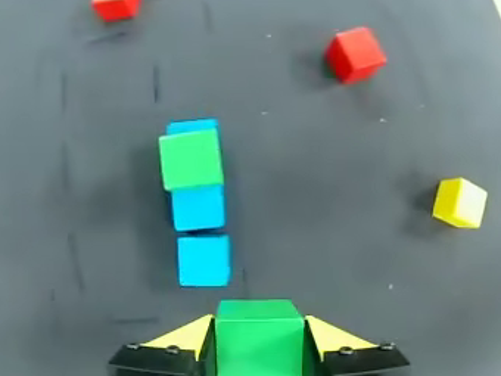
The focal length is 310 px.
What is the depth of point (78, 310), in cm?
20.8
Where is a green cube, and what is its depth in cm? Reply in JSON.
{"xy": [260, 360], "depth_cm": 10.0}
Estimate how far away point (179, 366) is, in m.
0.075
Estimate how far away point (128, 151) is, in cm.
21.5
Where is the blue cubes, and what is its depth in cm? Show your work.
Pixel: (204, 261)
Endpoints: (177, 260), (230, 260)
Span in pixels = 230 - 177 = 53 px
Actual span: about 3.3 cm
Depth = focal length * actual span / span in pixels = 310 * 3.3 / 53 = 19.3 cm
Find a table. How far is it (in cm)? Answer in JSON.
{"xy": [52, 152], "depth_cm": 21.2}
